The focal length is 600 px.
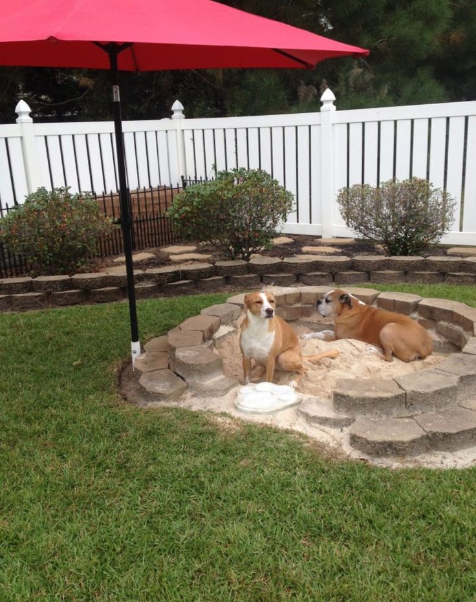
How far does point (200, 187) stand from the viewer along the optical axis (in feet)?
23.8

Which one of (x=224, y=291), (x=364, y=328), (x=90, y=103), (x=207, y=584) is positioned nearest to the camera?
(x=207, y=584)

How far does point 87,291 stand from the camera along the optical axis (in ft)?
22.3

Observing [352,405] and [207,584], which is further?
[352,405]

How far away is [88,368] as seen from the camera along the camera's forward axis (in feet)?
15.9

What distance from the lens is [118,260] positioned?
26.6ft

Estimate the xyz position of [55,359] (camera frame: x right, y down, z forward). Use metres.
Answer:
(-1.55, 0.50, 5.07)

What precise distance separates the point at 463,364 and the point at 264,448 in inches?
60.4

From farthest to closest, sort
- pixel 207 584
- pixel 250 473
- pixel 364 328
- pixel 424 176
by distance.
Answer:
1. pixel 424 176
2. pixel 364 328
3. pixel 250 473
4. pixel 207 584

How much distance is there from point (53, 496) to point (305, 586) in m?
1.42

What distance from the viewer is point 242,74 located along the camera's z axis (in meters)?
11.6

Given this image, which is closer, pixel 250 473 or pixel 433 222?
pixel 250 473

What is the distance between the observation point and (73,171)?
30.9 ft

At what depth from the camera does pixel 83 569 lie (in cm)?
262

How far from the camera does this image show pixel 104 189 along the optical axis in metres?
9.55

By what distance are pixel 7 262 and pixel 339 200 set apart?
4582 millimetres

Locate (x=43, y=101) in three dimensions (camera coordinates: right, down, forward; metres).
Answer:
(-4.58, -4.68, 14.03)

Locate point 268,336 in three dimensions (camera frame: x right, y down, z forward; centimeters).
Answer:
(22, 26, 429)

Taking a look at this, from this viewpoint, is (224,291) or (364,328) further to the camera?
(224,291)

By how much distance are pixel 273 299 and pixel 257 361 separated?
1.80ft

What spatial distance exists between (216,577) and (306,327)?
140 inches

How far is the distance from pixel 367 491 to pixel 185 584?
1.05 metres

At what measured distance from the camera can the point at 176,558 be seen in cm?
267
